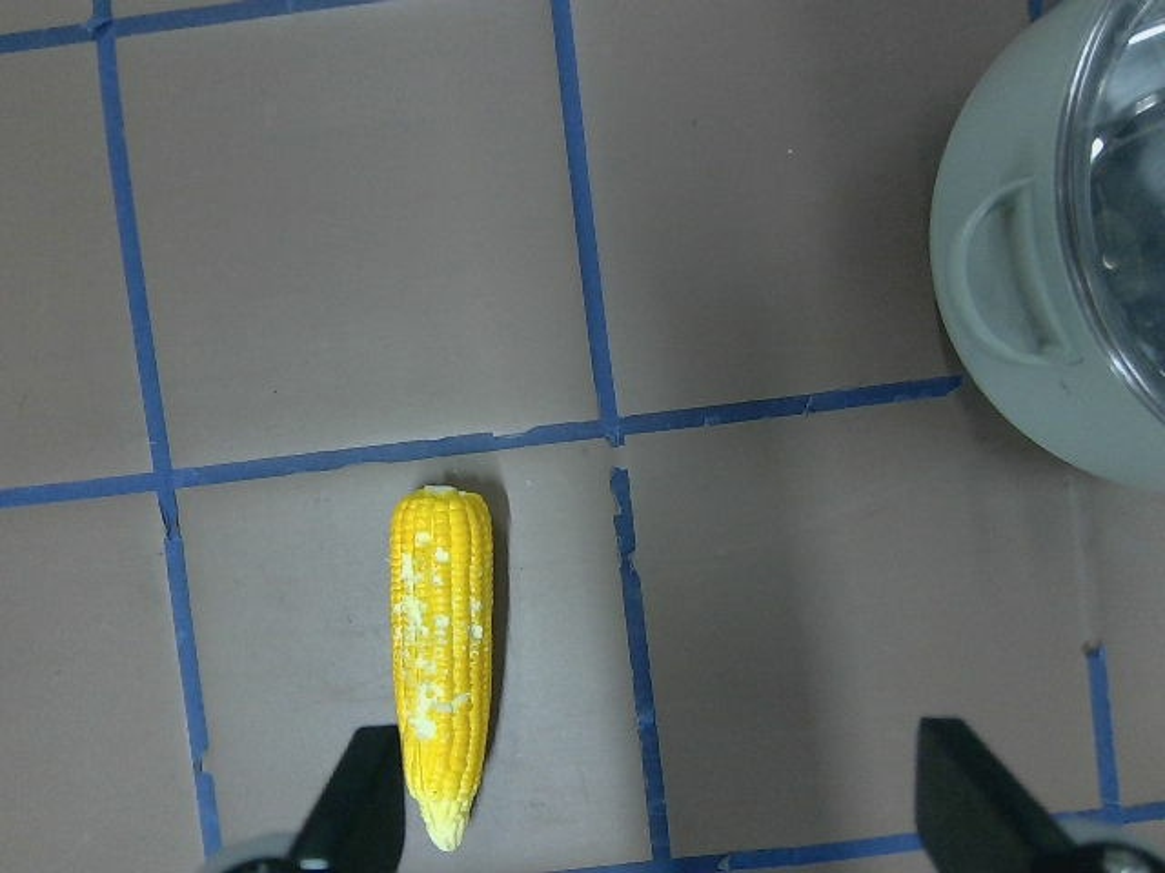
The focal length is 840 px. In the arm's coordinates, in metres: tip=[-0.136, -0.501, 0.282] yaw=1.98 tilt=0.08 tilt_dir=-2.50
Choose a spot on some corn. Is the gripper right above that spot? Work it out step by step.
Corn: at (443, 666)
Going straight down, the gripper lands at: (621, 532)
Gap right in the picture ≈ -0.087 m
Gap up in the picture ≈ -0.057 m
Picture right, in the arm's axes = (cos(yaw), sin(yaw)) = (cos(1.98), sin(1.98)) = (-0.398, 0.917)
Picture up, in the arm's axes = (-sin(yaw), cos(yaw)) = (-0.917, -0.398)
Move = gap right · picture right + gap up · picture up = -0.087 · (-0.398, 0.917) + (-0.057) · (-0.917, -0.398) = (0.087, -0.057) m
Target = tip + move = (-0.136, -0.501) + (0.087, -0.057) = (-0.049, -0.558) m
Length of the move = √(0.087² + (-0.057)²) = 0.104 m
Lined up (within 0.02 m)? 0.104 ≥ 0.02, so no
